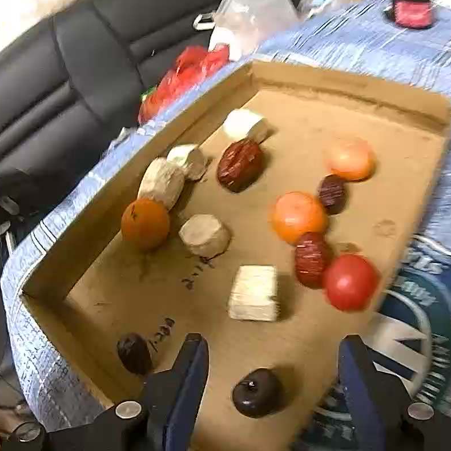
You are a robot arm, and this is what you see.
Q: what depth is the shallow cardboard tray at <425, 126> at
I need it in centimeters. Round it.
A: 26 cm.
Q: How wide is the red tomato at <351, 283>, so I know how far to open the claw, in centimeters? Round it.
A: 3 cm.
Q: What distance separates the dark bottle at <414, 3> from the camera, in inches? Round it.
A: 13 in.
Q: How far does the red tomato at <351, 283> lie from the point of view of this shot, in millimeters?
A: 180 mm.
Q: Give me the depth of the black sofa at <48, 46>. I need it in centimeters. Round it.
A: 74 cm.
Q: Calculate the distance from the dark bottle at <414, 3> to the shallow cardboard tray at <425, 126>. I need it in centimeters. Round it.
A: 23 cm.
